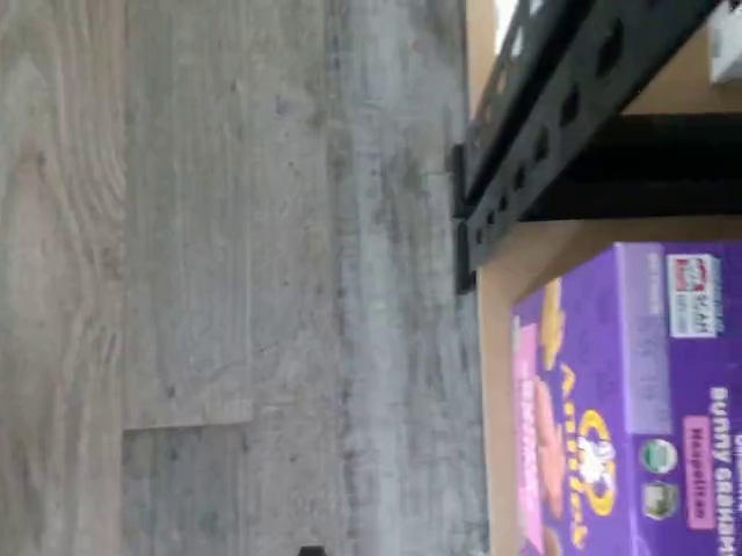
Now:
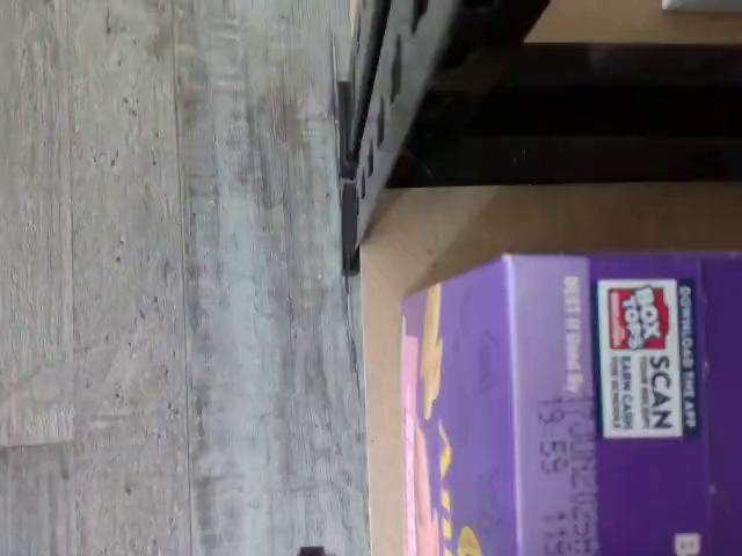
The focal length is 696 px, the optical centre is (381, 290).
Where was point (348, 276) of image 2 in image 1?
[459, 295]
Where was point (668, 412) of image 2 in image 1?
[706, 324]
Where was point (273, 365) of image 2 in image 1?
[401, 365]
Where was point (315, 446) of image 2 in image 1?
[435, 429]
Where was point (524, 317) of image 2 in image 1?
[627, 275]
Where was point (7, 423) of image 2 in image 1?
[202, 408]
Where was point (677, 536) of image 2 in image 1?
[714, 390]
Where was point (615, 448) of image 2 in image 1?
[678, 343]
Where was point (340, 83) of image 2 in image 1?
[455, 145]
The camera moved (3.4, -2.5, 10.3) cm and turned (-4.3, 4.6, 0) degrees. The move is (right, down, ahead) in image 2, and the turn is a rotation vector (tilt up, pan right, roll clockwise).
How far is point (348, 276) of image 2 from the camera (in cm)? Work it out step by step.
In image 1: (459, 295)
Lens distortion: small
With the camera's turn undone = (459, 295) rotated by (4.3, -4.6, 0) degrees = (403, 243)
Parallax in x = 403 − 348 = 55 px
Pixels from centre = 403 − 381 = 22 px
Depth = (focal length × move right − pixels from centre × move ahead) / parallax = (696 × 3.4 − 22 × 10.3) / 55 = (2366.4 − 226.6) / 55 = 2139.8 / 55 = 38.9 cm
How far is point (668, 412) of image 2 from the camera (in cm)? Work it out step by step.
In image 1: (706, 324)
Lens distortion: small
With the camera's turn undone = (706, 324) rotated by (4.3, -4.6, 0) degrees = (640, 271)
Parallax in y = 271 − 412 = -141 px
Pixels from centre = 271 − 290 = -19 px
Depth = (focal length × move down − pixels from centre × move ahead) / parallax = (696 × (-2.5) − (-19) × 10.3) / (-141) = (-1740 − (-195.7)) / (-141) = -1544.3 / (-141) = 11.0 cm
